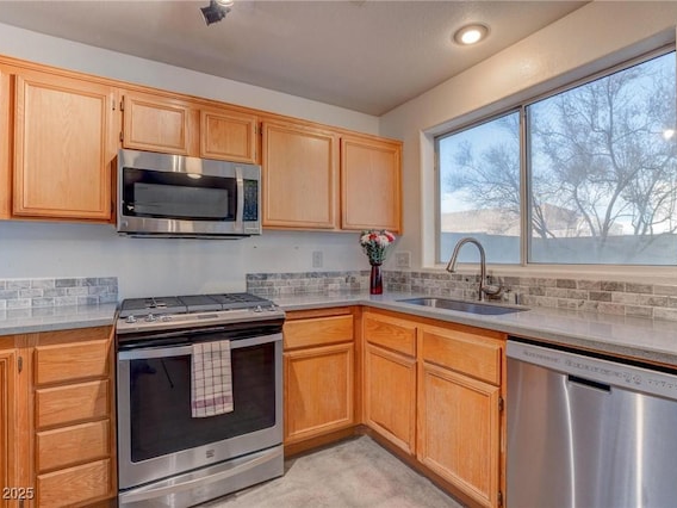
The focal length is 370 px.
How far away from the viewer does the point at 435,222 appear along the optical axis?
2.88 meters

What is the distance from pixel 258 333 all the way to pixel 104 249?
1.09 metres

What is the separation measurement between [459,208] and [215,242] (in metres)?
1.75

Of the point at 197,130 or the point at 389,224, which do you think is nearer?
the point at 197,130

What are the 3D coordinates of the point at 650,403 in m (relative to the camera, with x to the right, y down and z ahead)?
(0.95, 0.46, 1.12)

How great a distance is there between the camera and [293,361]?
2.20m

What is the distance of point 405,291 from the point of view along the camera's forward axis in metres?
2.92

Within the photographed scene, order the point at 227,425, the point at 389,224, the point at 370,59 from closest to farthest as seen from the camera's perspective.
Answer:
1. the point at 227,425
2. the point at 370,59
3. the point at 389,224

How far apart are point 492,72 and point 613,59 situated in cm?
65

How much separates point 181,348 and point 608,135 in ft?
7.76

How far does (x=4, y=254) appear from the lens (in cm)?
201

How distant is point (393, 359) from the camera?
2.16 metres

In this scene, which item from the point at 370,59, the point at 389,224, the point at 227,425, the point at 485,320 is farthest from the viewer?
the point at 389,224

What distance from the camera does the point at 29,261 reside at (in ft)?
6.77

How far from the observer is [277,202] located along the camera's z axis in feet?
8.15

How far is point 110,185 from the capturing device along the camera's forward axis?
6.65 feet

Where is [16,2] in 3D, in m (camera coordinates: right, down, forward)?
(-1.55, -1.21, 1.85)

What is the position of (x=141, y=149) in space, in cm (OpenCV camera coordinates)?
(-108, -57, 208)

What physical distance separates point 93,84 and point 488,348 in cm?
235

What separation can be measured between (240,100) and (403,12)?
4.21 ft

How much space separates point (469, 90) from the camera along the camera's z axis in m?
2.42

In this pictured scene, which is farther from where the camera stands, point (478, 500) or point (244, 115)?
point (244, 115)

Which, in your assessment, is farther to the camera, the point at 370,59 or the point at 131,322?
the point at 370,59
